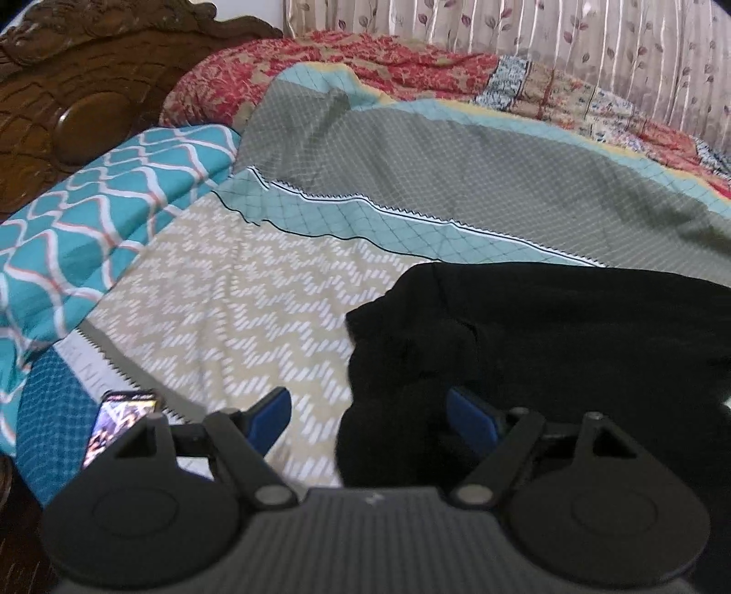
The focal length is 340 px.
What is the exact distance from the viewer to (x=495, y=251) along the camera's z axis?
0.385m

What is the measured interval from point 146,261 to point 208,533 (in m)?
0.455

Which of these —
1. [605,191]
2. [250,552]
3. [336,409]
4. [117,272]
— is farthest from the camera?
[605,191]

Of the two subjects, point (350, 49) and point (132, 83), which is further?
point (350, 49)

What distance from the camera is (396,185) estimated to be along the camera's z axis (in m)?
0.477

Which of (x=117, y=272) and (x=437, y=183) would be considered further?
(x=437, y=183)

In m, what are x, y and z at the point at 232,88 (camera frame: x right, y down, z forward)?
(-0.280, -0.448, 0.522)

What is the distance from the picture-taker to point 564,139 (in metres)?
0.456

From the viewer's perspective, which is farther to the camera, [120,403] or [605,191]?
[605,191]

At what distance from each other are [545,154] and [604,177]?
0.108 meters

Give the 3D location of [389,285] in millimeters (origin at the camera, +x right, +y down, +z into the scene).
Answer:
(16, -31, 347)

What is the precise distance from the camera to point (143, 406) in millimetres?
238

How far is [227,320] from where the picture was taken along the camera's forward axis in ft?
1.006

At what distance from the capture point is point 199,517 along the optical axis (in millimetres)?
49

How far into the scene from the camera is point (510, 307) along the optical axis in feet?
0.892

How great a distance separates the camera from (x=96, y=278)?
335 millimetres

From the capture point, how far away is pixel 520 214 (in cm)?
43.9

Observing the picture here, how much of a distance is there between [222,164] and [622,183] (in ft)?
2.217

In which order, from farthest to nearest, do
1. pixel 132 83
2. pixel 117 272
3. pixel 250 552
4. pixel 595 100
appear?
pixel 595 100
pixel 132 83
pixel 117 272
pixel 250 552

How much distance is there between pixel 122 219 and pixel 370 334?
38.3cm

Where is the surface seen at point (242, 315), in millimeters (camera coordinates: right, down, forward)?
(-130, 0, 322)

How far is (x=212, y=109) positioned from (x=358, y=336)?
0.572m

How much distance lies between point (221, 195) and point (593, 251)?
0.553 meters
